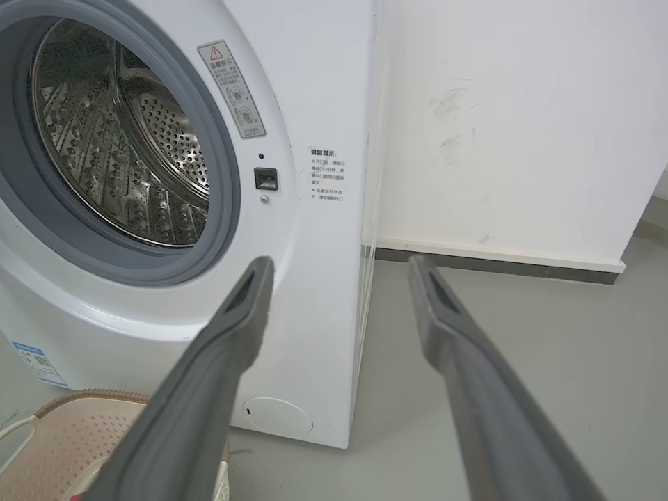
Q: Quick one: depth of the dark baseboard at pixel (490, 263)?
A: ~98.9 centimetres
Q: Range to the spot at pixel (412, 30)?
A: ~72.2 centimetres
Q: What distance separates the dark baseboard at pixel (490, 263) from the white wall at pixel (504, 125)?
A: ~39.0 centimetres
Q: Need depth of the white wall at pixel (504, 125) from the camera.
A: ~78.7 centimetres
